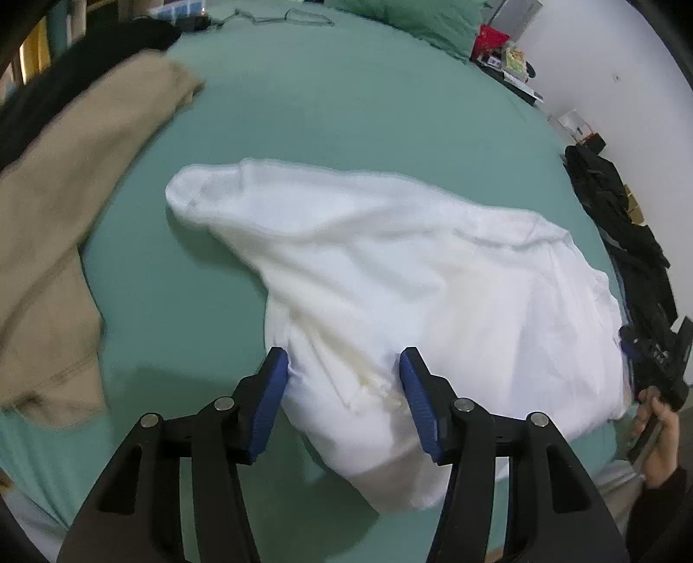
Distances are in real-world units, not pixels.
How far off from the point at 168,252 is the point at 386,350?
0.136 metres

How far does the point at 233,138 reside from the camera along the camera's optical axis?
0.180 m

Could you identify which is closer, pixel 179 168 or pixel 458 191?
pixel 179 168

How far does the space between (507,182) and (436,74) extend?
1.176ft

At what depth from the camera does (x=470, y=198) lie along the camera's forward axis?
24.1 cm

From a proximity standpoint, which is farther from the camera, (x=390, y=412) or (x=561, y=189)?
(x=561, y=189)

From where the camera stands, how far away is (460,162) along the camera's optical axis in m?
0.267

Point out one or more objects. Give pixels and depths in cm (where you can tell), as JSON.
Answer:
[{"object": "tan garment", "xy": [65, 217]}, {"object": "white garment", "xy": [390, 277], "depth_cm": 15.5}, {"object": "green bed", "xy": [347, 108], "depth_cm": 24.3}]

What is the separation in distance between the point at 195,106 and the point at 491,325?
31.6 cm

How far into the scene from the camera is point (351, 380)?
127 millimetres

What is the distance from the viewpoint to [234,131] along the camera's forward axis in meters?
0.184

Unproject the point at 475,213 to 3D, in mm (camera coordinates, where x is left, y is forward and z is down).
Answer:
(-111, 201, -59)

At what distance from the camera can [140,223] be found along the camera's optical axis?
5.17 inches

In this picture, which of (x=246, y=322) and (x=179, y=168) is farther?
(x=179, y=168)

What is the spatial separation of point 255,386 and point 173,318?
0.231 feet

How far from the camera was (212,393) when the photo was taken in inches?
4.45

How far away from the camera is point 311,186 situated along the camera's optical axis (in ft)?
0.535

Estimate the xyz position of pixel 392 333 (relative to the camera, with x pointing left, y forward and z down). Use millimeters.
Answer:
(-26, 142, 28)
